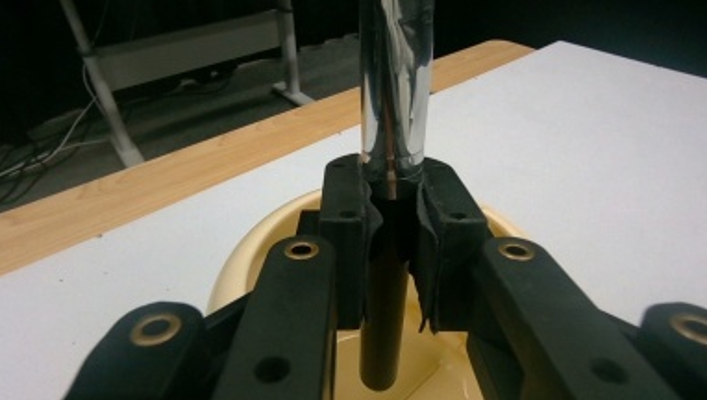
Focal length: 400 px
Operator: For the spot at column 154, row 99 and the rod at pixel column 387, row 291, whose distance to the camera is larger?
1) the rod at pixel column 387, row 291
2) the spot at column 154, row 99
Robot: 2
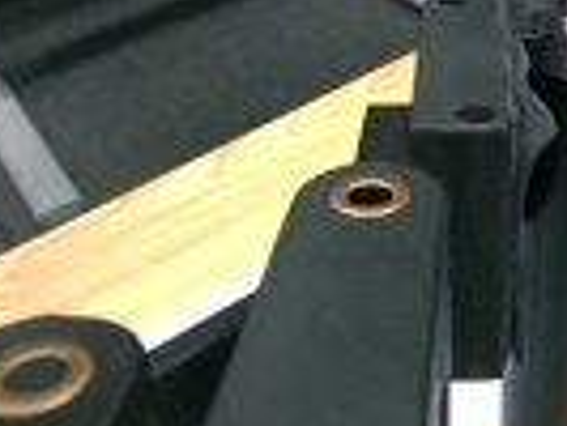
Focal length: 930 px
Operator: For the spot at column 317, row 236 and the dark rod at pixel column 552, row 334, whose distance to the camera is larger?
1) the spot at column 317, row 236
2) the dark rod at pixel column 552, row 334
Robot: 2
